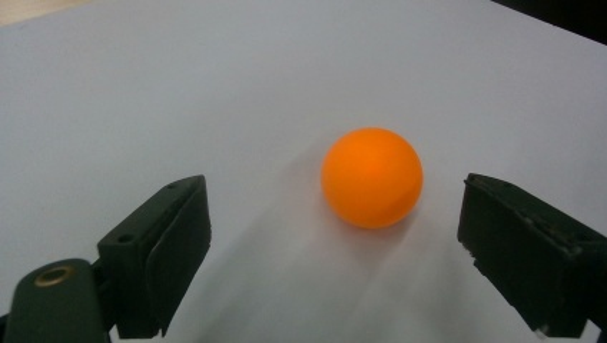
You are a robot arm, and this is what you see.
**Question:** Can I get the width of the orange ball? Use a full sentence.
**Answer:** In reality, the orange ball is 3.7 centimetres wide.

